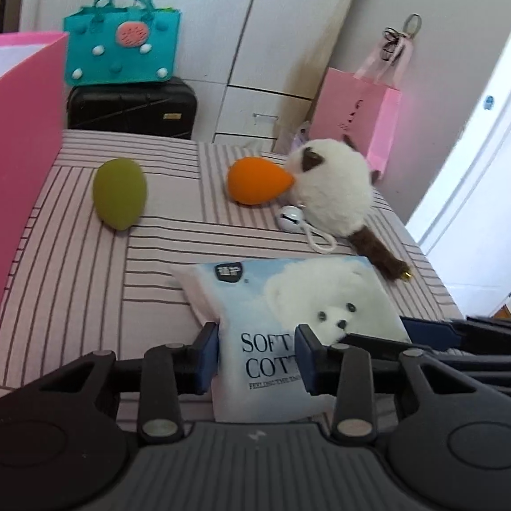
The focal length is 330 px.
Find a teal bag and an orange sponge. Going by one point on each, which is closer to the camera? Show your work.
Teal bag: at (113, 44), depth ≈ 61.4 cm
Orange sponge: at (254, 180), depth ≈ 25.1 cm
Comparison: 25.1 < 61.4
Closer to the camera: orange sponge
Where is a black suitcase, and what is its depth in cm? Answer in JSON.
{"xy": [163, 110], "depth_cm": 75.9}
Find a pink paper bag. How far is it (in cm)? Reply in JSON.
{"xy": [358, 106], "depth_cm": 80.1}
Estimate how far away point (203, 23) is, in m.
0.793
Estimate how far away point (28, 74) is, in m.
0.135
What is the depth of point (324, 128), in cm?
92.8
